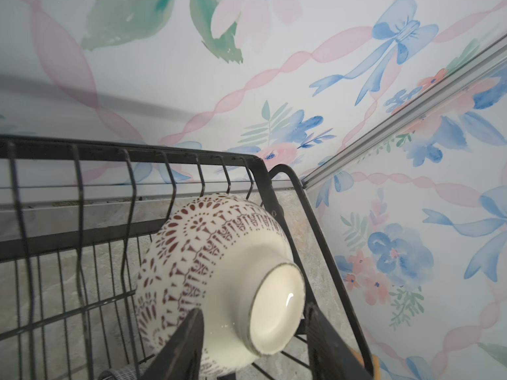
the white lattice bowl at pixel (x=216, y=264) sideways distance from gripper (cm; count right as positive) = -2
